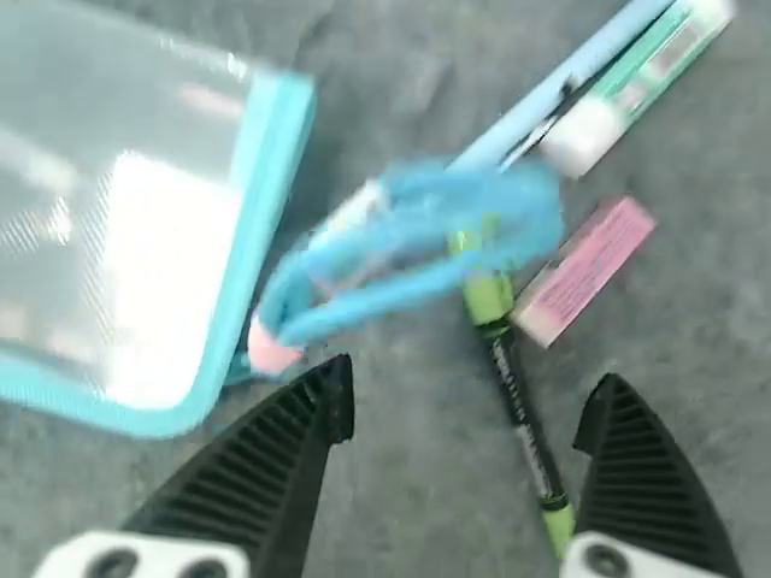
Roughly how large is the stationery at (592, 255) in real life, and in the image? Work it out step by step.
True size ~ 6.0 cm
Opposite edges: (524, 331), (640, 204)
Apparent size = sqrt((640 - 524)**2 + (331 - 204)**2) = 172 px
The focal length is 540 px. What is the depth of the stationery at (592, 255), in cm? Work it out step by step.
Distance from the camera = focal length * true size / apparent size = 540 * 6.0 / 172 = 18.8 cm
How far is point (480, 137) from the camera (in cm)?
19.5
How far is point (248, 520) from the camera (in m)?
0.083
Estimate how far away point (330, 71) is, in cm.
18.9
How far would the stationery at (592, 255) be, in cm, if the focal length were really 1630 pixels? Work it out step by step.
Distance from the camera = focal length * true size / apparent size = 1630 * 6.0 / 172 = 56.9 cm
